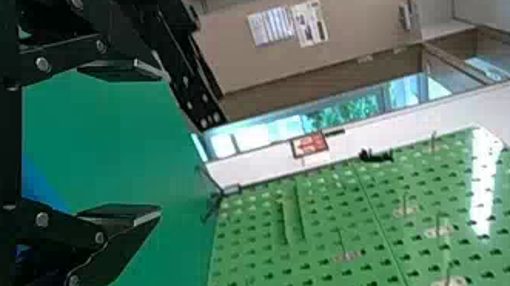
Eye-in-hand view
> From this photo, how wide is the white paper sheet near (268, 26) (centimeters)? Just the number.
28.6
